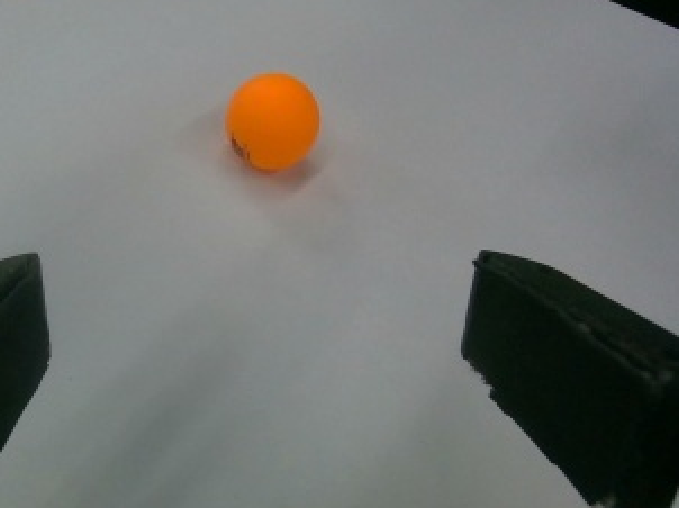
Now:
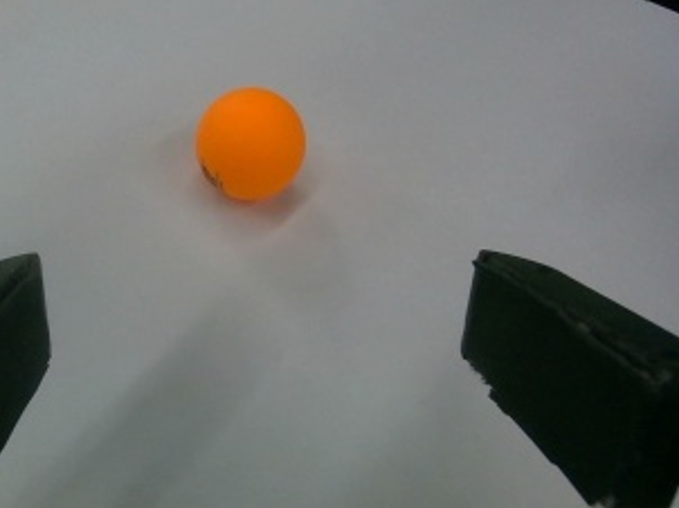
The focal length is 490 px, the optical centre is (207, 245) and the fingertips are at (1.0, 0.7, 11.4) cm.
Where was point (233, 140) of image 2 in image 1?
[260, 115]
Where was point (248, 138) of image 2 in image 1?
[272, 113]
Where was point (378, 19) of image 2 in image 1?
[382, 17]
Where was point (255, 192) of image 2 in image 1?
[276, 162]
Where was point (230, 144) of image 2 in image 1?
[256, 120]
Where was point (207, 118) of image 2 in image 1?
[237, 97]
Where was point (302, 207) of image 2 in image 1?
[316, 177]
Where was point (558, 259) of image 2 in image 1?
[541, 235]
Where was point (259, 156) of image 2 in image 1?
[281, 129]
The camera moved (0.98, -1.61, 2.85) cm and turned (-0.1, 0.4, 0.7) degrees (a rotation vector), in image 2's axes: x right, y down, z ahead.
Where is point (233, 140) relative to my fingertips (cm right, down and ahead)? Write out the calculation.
Match in image 1: (260, 115)
Lens distortion: small
Corrected for the turn = (260, 115) rotated by (0.1, -0.4, -0.7) degrees = (255, 114)
Parallax in y = 114 - 140 = -26 px
Pixels from centre = 114 - 245 = -131 px
Depth = (focal length * move down - pixels from centre * move ahead) / parallax = (490 * (-1.61) - (-131) * 2.85) / (-26) = (-788.9 - (-373.35)) / (-26) = -415.55 / (-26) = 16.0 cm
Right of the camera = (x - centre x) * depth / focal length = (233 - 207) * 16.0 / 490 = 0.8 cm
Down from the camera = (y - centre y) * depth / focal length = (140 - 245) * 16.0 / 490 = -3.4 cm
Offset = (right, down, depth) - fingertips = (0.8, -3.4, 16.0) - (1.0, 0.7, 11.4) = (-0.2, -4.1, 4.6) cm
Would the fingertips close on that exact spot? no
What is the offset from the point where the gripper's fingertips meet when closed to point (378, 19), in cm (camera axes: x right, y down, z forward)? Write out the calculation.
Match in image 1: (382, 17)
Lens distortion: small
Corrected for the turn = (382, 17) rotated by (0.1, -0.4, -0.7) degrees = (375, 14)
Parallax in y = 14 - 19 = -5 px, too small to triangulate
Depth by eye ~ 27.1 cm
Right of the camera ~ 9.6 cm
Down from the camera ~ -12.6 cm
Offset = (right, down, depth) - fingertips = (9.6, -12.6, 27.1) - (1.0, 0.7, 11.4) = (8.6, -13.3, 15.7) cm
Would the fingertips close on that exact spot? no
